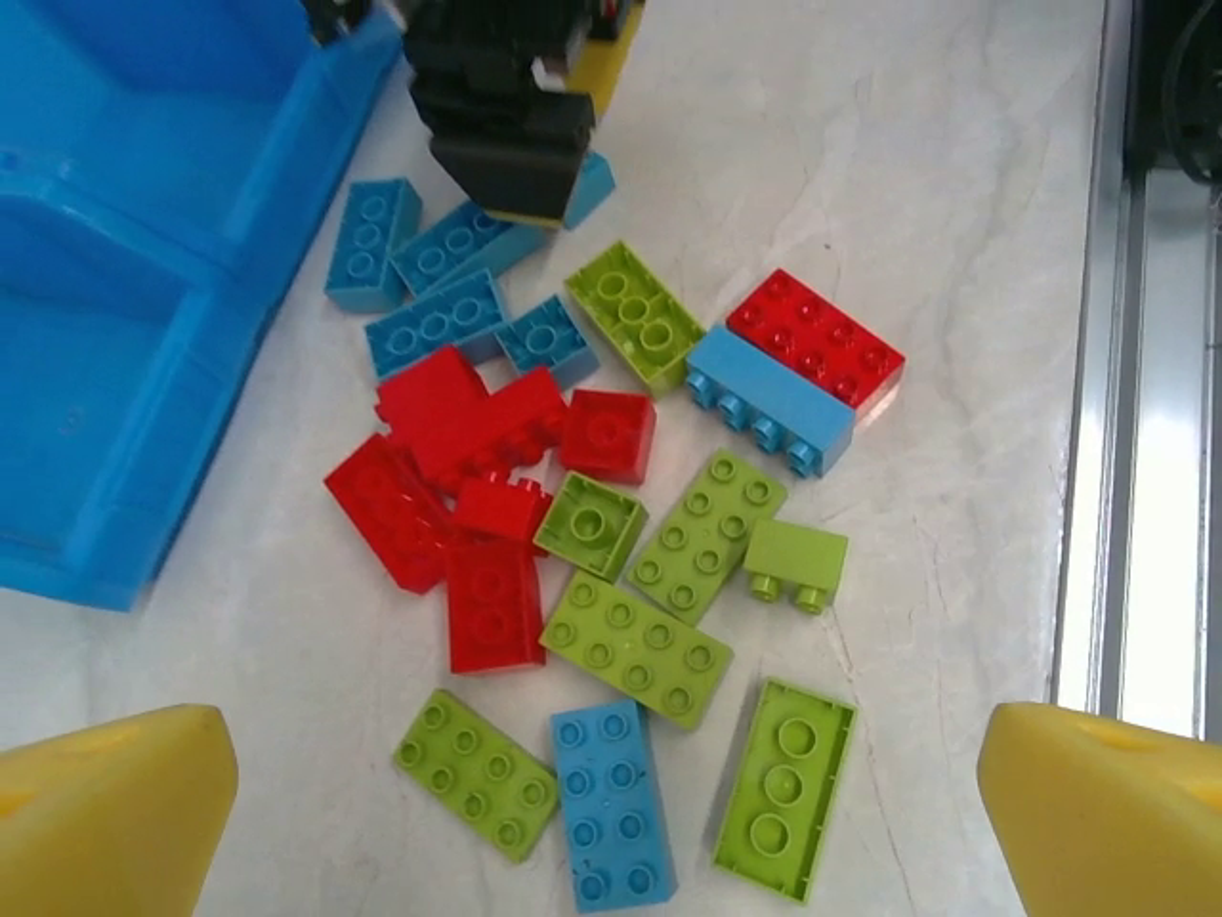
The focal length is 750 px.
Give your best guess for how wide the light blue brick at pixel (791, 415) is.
2.6 centimeters.
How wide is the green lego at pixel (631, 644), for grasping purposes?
3.1 centimeters.
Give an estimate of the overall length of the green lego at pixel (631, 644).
6.3 centimeters.
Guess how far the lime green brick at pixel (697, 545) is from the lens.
28.3 centimeters.
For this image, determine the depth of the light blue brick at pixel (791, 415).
26.8 centimeters.
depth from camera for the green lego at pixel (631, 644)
26.6 centimeters.
